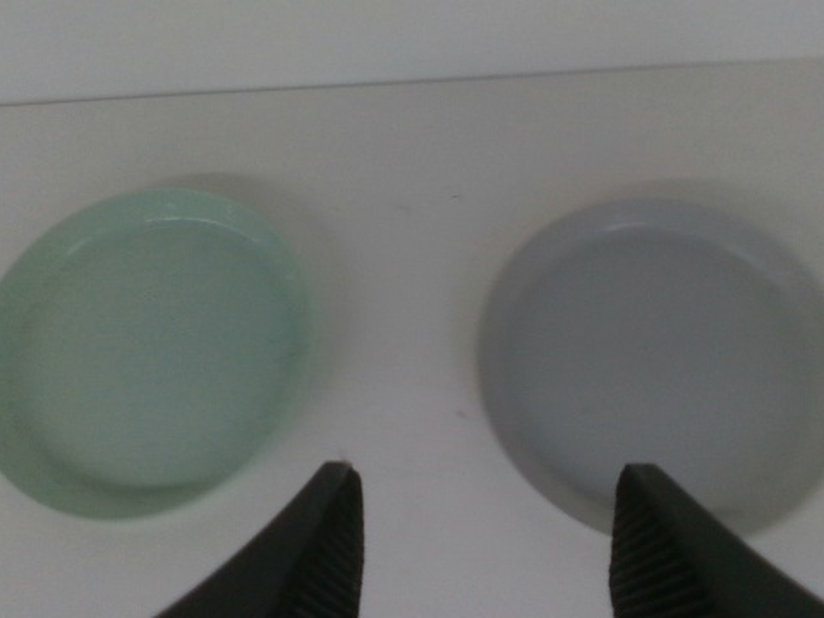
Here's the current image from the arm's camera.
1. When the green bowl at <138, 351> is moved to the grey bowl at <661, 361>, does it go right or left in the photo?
right
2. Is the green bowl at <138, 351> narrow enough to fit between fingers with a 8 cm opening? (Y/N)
N.
